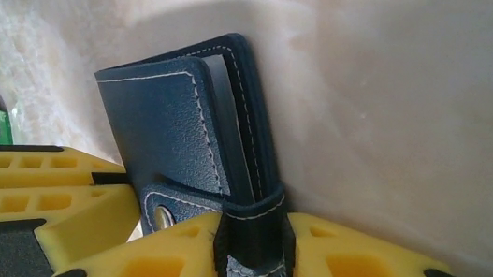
Are my finger tips less than 20 mm off from the shiny metal snap located at <163, 218>? Write 1 for yes and 0 for no. 0
